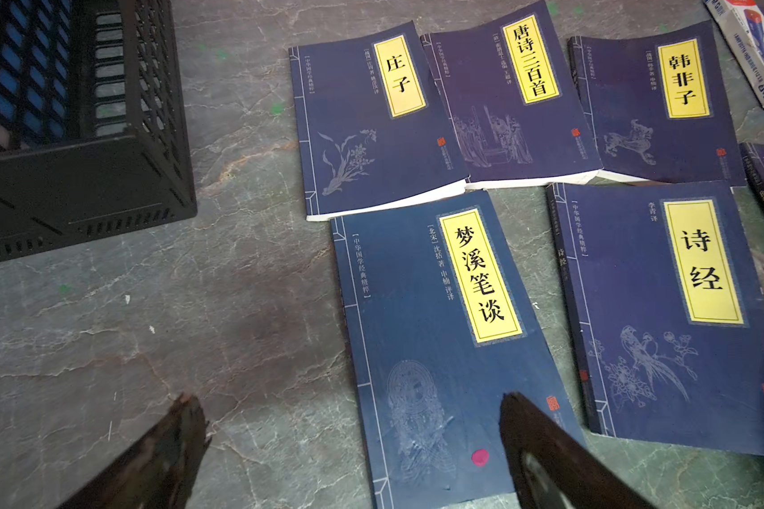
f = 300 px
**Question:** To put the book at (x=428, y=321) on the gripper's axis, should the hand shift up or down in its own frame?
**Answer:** down

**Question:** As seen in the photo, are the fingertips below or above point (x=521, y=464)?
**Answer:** above

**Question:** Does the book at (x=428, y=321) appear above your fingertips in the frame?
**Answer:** yes

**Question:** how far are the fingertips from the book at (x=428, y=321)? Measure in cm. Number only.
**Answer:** 13.3

